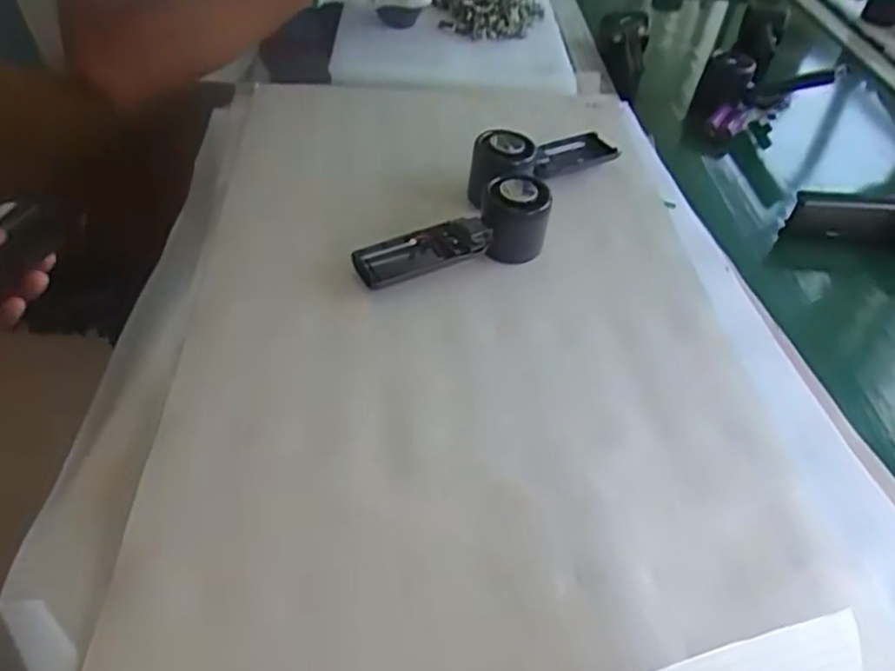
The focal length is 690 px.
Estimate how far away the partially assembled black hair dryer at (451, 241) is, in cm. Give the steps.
Endpoints: (351, 254), (548, 219)
Actual size ≈ 16.3 cm
Apparent size = √((548 - 351)² + (254 - 219)²) = 200 px
Distance from the camera = focal length × actual size / apparent size = 690 × 16.3 / 200 = 56.2 cm
